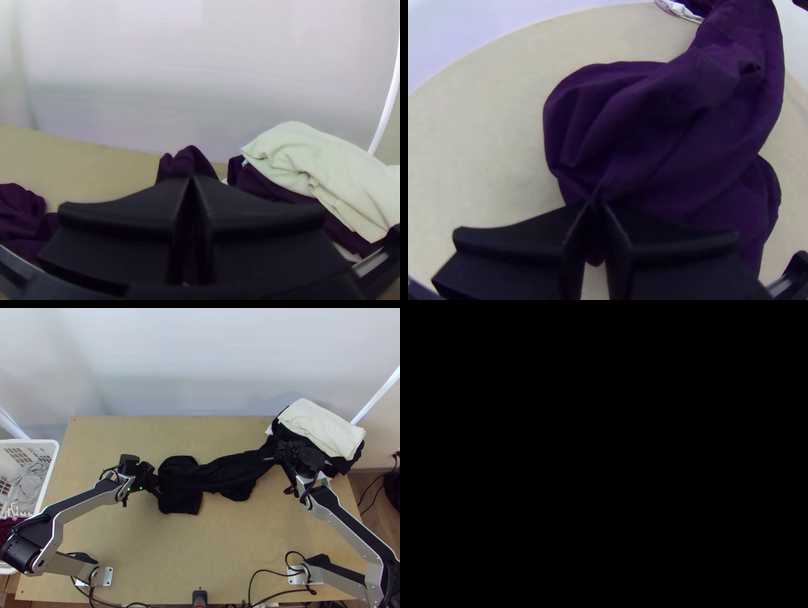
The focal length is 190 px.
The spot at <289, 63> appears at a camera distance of 39.5 cm.
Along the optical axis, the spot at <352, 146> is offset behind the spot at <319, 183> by 4.1 cm.
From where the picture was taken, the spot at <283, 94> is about 44.1 cm away.
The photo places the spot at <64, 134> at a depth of 58.2 cm.
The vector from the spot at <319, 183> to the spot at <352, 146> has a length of 12.5 cm.
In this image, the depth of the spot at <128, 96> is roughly 48.2 cm.
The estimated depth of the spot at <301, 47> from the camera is 36.8 cm.
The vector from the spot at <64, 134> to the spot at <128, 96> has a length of 34.4 cm.
